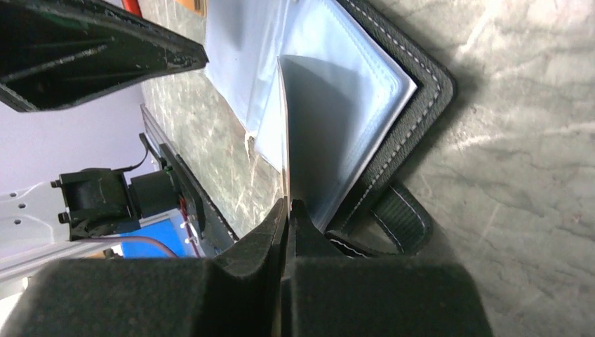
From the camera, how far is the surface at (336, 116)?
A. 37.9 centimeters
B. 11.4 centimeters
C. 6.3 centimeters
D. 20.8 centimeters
B
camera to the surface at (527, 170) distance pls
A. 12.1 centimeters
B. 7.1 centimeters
B
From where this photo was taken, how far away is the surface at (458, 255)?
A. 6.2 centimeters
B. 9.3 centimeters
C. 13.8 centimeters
B
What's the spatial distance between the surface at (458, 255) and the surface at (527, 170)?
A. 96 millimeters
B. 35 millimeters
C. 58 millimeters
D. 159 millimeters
B
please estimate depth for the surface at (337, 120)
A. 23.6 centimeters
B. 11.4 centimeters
B
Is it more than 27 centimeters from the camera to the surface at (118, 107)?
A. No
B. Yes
B
